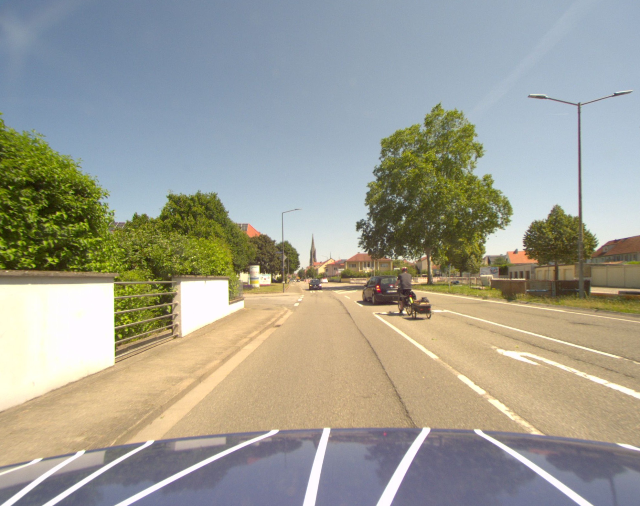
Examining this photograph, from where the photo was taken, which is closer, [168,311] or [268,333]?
[168,311]

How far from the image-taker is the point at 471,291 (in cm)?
2227

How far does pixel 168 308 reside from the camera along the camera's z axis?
744 centimetres

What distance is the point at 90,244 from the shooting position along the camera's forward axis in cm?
516

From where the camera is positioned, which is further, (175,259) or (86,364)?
(175,259)

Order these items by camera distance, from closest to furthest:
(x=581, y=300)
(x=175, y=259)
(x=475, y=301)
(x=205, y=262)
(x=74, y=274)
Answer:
1. (x=74, y=274)
2. (x=175, y=259)
3. (x=205, y=262)
4. (x=581, y=300)
5. (x=475, y=301)

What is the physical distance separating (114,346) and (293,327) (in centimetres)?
577

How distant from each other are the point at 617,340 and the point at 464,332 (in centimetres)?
327

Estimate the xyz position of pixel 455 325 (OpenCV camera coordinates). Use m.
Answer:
(4.42, 2.36, 9.28)

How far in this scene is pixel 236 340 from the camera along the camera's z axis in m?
7.64

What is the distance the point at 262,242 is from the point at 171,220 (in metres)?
24.0

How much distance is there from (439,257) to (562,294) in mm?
30807

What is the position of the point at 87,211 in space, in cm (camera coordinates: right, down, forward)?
(-364, -63, 481)

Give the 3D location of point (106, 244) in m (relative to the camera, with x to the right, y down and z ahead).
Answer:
(-4.50, -0.15, 6.39)

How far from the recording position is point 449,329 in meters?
8.50

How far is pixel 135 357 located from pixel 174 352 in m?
0.85

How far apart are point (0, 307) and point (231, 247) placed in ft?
108

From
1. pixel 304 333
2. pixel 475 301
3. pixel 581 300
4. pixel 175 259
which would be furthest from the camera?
pixel 475 301

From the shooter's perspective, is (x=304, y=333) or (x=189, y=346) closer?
(x=189, y=346)

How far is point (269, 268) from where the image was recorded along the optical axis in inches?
2092

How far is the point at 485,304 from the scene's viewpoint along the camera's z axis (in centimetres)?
1522

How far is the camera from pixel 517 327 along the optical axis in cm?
845

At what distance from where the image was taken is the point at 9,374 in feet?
10.9
